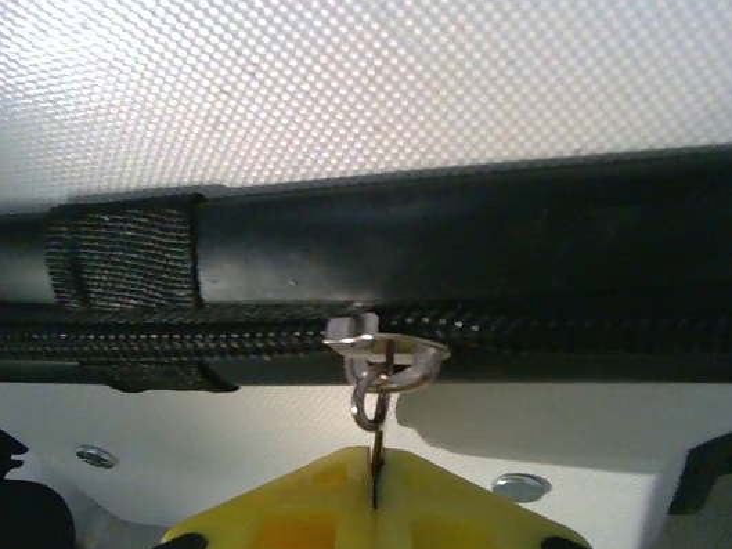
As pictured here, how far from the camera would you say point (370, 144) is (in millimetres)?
71

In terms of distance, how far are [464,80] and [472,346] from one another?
35 mm

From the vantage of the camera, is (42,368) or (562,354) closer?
(562,354)

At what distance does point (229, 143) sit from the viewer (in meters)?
0.08

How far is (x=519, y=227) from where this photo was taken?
0.07 meters

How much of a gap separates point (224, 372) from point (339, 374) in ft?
0.06

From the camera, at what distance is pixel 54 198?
89mm

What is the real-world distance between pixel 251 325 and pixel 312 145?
0.091 ft

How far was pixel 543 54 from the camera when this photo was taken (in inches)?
2.32

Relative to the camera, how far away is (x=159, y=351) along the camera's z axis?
0.280 ft

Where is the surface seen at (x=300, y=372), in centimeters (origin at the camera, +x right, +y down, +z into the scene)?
(-1.0, 1.6, 8.6)

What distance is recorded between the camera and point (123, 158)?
8.1cm

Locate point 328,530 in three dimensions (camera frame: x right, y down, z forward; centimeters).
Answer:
(-0.5, 3.3, 7.0)

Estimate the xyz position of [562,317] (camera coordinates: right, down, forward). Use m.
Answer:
(0.026, 0.006, 0.071)

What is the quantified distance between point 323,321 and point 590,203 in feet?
0.13

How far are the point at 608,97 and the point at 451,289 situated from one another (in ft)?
0.10

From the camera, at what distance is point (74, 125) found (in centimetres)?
7.7

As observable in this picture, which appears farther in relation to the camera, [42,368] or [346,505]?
[42,368]

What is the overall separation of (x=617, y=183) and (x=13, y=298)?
0.10 metres

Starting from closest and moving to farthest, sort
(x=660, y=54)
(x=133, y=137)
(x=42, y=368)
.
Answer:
(x=660, y=54) → (x=133, y=137) → (x=42, y=368)

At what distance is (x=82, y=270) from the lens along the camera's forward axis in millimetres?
85

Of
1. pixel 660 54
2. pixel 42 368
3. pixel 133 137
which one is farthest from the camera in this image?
pixel 42 368
